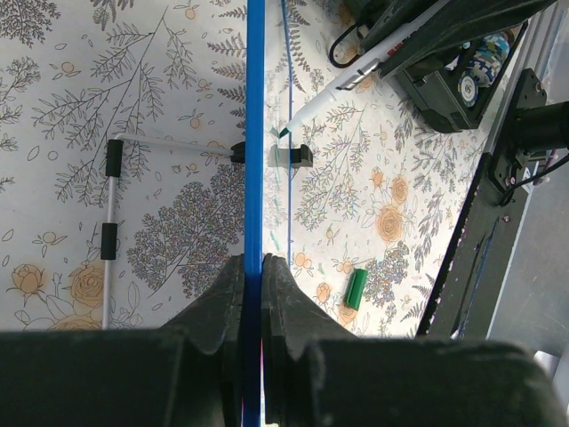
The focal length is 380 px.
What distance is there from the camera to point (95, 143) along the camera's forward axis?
26.4cm

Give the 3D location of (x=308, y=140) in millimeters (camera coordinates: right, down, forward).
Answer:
(23, -70, 372)

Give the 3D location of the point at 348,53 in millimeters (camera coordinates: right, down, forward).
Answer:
(66, -164, 398)

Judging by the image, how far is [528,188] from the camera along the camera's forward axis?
60.7 cm

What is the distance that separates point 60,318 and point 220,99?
206 mm

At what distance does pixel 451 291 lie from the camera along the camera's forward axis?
49.7 centimetres

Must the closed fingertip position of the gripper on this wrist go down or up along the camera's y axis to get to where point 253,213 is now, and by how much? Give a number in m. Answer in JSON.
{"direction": "up", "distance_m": 0.020}

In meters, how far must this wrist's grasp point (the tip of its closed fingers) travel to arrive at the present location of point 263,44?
0.079

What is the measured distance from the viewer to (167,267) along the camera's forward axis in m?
0.293

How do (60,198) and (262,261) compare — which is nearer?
(262,261)

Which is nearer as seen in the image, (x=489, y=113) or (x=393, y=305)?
(x=393, y=305)

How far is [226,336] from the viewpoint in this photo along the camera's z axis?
0.072 metres

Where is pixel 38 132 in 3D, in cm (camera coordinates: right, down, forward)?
(-16.4, -5.4, 24.5)

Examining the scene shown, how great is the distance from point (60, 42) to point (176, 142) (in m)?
0.102

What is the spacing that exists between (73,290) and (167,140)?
12.8 cm

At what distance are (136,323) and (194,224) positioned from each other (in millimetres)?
87

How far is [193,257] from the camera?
305 mm

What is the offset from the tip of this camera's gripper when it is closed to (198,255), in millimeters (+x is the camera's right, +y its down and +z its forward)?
(-60, 14, 159)

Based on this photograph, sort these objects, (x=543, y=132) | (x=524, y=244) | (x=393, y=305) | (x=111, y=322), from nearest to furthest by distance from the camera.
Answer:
(x=111, y=322) → (x=393, y=305) → (x=543, y=132) → (x=524, y=244)

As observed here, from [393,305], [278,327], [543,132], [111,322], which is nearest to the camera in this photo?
[278,327]

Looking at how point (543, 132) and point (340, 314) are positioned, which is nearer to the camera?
point (340, 314)

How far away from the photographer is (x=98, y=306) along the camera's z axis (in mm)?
264

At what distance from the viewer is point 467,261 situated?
20.34 inches

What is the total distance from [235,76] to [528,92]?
489 millimetres

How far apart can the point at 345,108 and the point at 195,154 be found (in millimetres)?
174

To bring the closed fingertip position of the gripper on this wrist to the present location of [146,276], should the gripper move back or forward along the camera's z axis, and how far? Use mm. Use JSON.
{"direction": "forward", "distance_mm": 135}

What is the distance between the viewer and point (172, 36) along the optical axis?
11.69 inches
